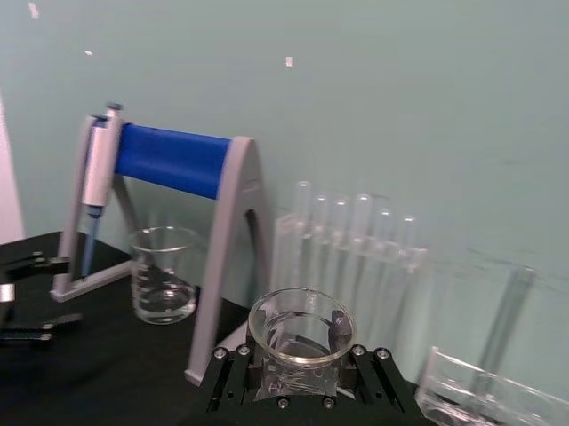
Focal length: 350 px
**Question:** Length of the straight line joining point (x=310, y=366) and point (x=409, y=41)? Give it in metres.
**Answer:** Straight line: 0.33 m.

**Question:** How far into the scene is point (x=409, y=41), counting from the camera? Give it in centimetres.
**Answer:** 34 cm.

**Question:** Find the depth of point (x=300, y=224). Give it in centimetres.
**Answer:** That's 39 cm.

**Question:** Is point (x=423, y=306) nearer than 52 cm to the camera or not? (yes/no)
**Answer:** yes

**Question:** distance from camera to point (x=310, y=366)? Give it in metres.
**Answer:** Approximately 0.13 m.

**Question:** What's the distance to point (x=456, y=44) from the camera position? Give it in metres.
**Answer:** Roughly 0.32 m.

